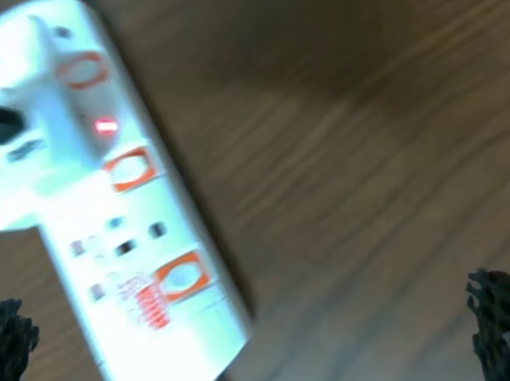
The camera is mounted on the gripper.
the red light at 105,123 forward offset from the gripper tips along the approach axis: 12.9 cm
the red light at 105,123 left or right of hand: Left
